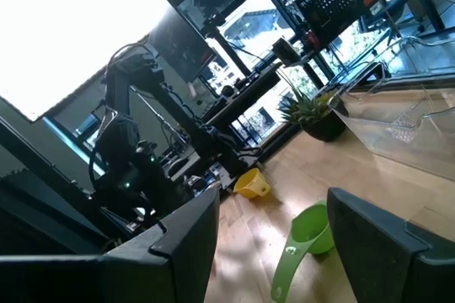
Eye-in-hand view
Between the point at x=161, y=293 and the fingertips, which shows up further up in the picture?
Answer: the fingertips
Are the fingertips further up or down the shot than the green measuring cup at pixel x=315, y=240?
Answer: up
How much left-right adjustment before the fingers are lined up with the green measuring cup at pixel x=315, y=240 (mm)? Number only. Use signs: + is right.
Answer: 66
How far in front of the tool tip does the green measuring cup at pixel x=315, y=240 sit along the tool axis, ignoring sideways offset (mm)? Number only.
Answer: 172
